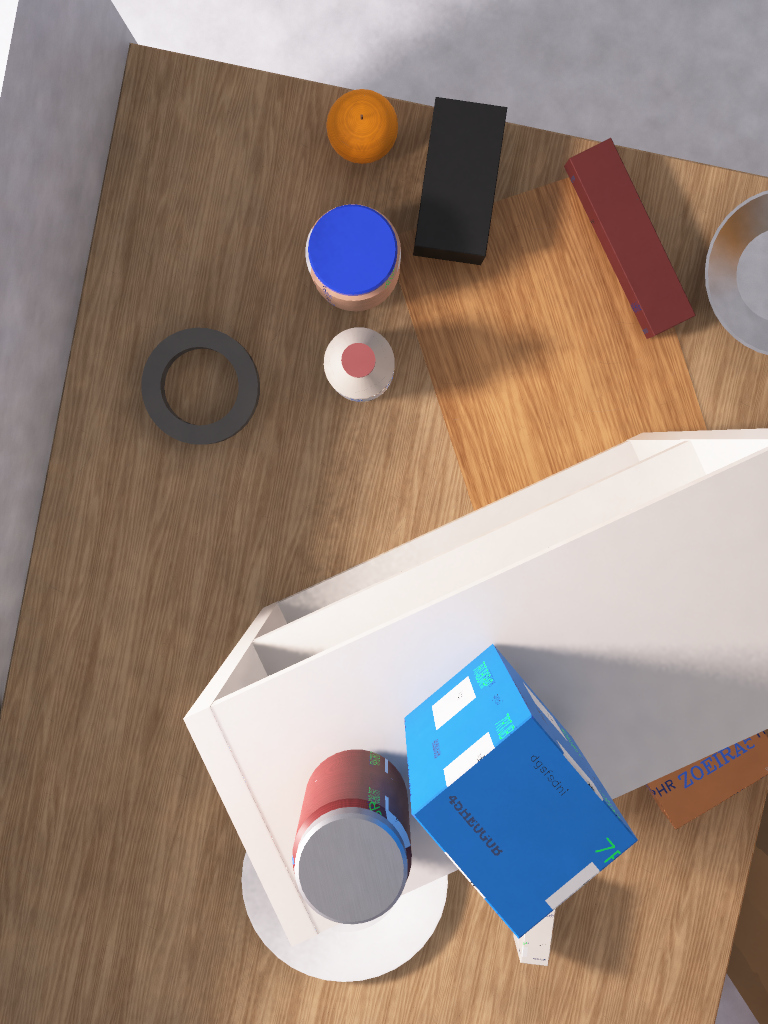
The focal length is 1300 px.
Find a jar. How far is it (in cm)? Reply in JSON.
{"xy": [354, 257], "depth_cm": 115.8}
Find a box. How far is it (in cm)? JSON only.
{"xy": [629, 238], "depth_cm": 124.1}
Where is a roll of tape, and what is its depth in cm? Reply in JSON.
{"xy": [160, 371], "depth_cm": 126.2}
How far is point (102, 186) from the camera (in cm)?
127.8
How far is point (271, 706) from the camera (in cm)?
77.9
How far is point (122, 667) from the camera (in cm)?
130.2
